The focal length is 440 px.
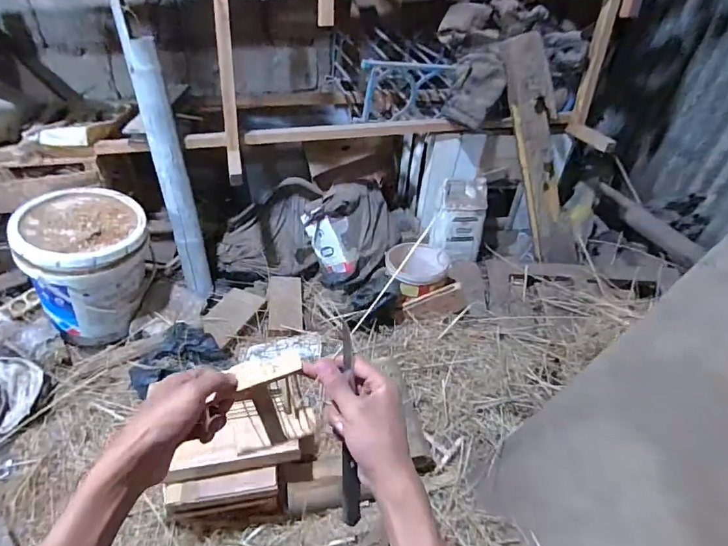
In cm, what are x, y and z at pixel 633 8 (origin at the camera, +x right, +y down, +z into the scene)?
(69.7, -69.2, 119.4)

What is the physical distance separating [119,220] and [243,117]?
72.9 centimetres

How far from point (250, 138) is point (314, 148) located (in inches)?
15.48

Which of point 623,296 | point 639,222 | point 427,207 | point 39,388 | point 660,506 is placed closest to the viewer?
point 660,506

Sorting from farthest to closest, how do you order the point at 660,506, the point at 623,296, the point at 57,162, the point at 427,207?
the point at 427,207 → the point at 623,296 → the point at 57,162 → the point at 660,506

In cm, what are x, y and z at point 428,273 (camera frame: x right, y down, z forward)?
(18.2, 0.0, 131.4)

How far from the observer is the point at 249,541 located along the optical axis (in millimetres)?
825

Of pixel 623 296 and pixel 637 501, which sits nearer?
pixel 637 501

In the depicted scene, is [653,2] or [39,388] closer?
[39,388]

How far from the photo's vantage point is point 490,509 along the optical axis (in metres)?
0.881

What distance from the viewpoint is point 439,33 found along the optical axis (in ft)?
4.647

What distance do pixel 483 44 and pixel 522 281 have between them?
687mm

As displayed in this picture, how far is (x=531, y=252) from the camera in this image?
147.1 centimetres

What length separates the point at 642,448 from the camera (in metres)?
0.701

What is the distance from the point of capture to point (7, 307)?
44.95 inches

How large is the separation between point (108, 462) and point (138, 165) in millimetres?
1381

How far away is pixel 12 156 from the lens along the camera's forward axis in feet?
3.426

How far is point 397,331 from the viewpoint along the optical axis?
117.7cm

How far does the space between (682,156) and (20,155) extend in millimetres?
2040

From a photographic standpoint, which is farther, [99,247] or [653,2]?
[653,2]

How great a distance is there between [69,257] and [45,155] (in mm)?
332

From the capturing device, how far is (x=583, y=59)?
128.3cm

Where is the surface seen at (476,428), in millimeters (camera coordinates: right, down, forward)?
(238, 330, 992)
